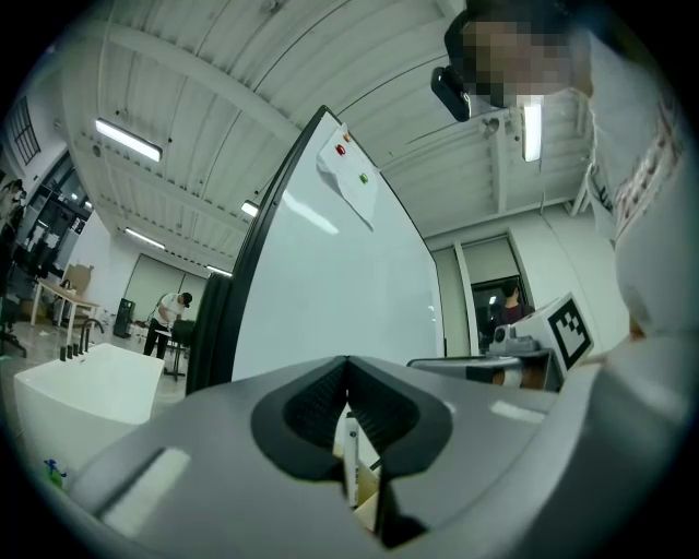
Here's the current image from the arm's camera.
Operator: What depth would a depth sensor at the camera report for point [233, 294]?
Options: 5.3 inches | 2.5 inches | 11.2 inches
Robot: 5.3 inches
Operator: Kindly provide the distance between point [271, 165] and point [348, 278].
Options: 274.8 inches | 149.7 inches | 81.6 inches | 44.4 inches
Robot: 81.6 inches
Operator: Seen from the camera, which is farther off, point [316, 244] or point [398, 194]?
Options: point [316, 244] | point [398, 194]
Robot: point [398, 194]
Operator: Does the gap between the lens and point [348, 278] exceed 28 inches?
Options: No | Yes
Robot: No
